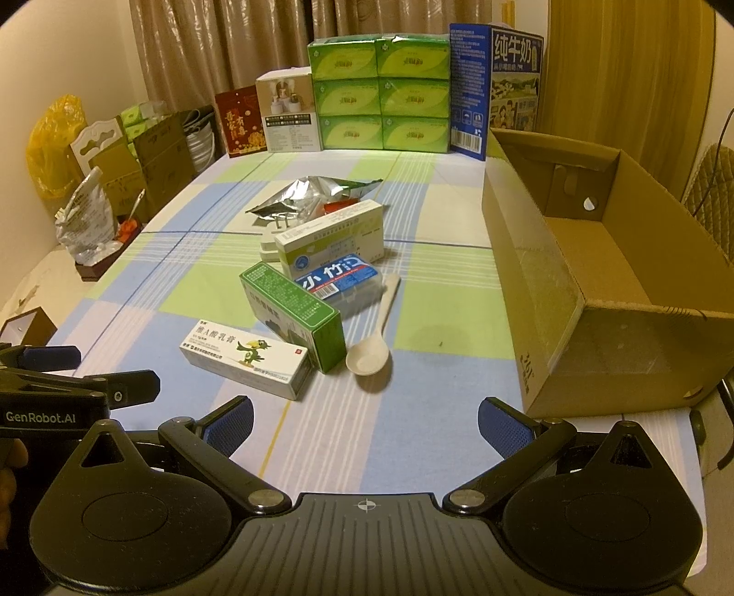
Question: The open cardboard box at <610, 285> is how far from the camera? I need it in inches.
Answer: 14.0 in

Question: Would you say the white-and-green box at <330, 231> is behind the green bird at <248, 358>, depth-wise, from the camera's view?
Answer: yes

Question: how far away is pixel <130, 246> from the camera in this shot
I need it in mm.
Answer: 501 mm

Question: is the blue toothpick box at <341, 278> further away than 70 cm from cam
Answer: no

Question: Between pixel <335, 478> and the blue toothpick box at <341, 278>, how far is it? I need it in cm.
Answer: 19.3 cm

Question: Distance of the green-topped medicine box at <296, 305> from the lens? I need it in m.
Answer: 0.283 m

